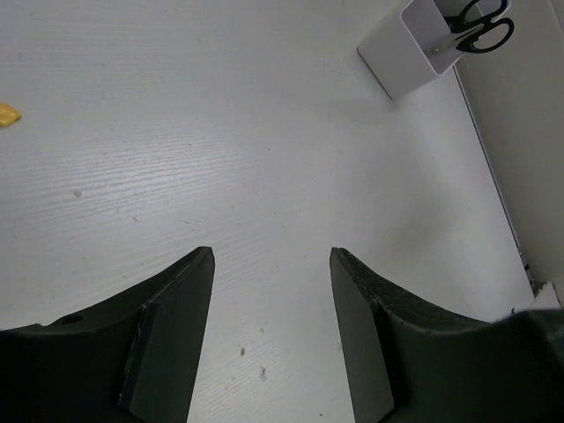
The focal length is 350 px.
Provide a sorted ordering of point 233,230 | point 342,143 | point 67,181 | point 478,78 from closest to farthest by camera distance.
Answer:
point 67,181 → point 233,230 → point 342,143 → point 478,78

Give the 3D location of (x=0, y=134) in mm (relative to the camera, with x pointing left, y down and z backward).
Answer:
(181, -52, -218)

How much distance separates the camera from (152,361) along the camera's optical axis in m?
0.082

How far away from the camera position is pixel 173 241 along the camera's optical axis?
0.268m

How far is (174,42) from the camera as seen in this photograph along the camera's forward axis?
0.304 m

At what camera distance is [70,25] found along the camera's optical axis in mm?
256

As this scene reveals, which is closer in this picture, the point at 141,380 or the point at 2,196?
the point at 141,380

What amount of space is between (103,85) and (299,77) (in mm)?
207

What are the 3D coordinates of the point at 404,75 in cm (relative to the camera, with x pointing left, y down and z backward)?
(-15.6, -18.4, -44.6)

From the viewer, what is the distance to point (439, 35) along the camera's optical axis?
43.2 centimetres

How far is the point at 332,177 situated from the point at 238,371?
0.718ft

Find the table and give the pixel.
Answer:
(176, 132)

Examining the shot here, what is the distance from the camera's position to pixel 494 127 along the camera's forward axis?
2.162 feet

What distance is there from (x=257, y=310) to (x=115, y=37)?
252 millimetres

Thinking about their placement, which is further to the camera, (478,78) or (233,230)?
(478,78)

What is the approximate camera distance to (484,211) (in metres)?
0.578

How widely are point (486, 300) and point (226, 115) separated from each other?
0.473 meters

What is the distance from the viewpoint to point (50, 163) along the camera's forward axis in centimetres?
23.1
